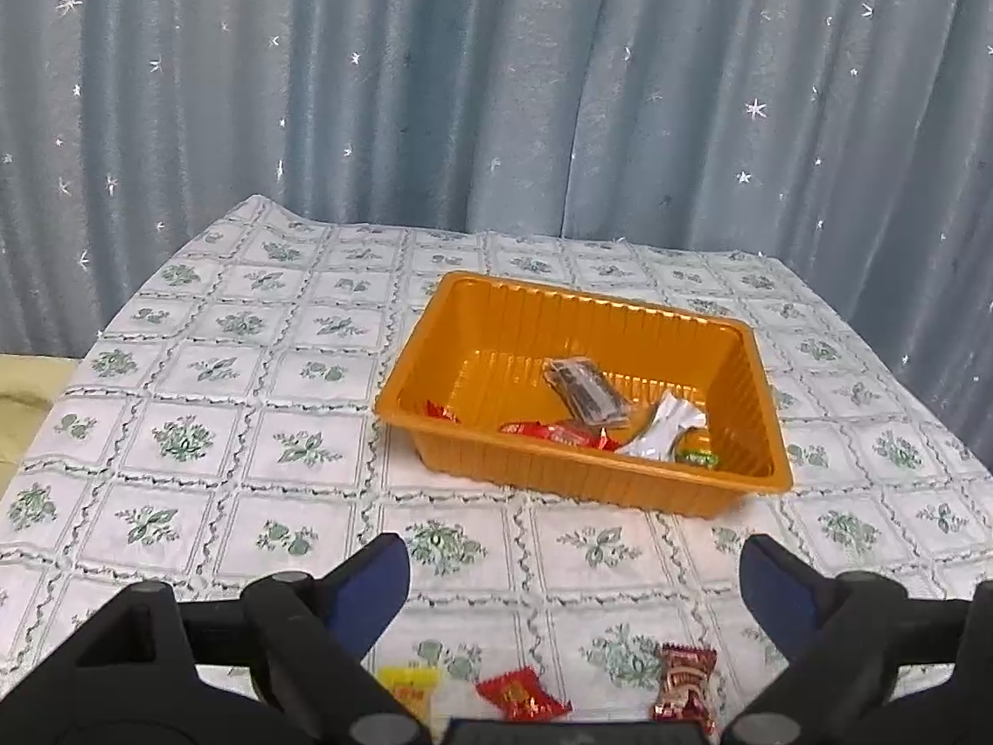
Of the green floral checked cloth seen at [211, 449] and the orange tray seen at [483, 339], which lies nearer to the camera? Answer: The green floral checked cloth
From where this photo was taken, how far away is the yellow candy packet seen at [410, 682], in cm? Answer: 30.5 cm
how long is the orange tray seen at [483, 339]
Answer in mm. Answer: 275 mm
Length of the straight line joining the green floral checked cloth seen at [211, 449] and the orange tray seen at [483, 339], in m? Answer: 0.255 m
